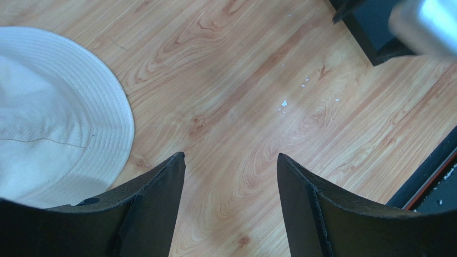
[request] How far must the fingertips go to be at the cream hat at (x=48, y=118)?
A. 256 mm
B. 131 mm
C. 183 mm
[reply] C.
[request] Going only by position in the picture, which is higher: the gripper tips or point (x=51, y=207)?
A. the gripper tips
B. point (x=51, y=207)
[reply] A.
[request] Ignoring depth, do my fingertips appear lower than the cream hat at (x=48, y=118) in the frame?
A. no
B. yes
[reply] B.
